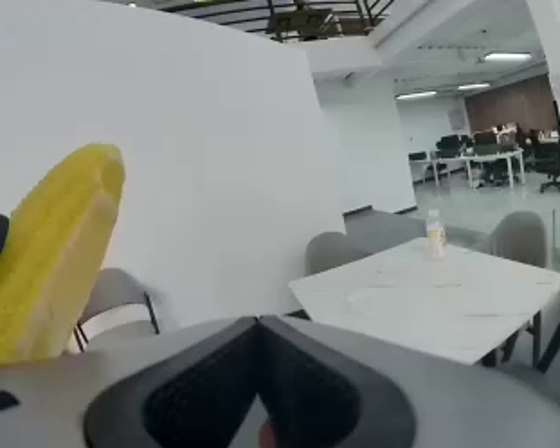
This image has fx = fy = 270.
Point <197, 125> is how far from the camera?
1.671 m

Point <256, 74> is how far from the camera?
1.727 m

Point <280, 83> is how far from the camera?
1.783 m

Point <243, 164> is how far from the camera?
1.798 m

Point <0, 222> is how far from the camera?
0.076 m

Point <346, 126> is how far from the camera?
4.864 m

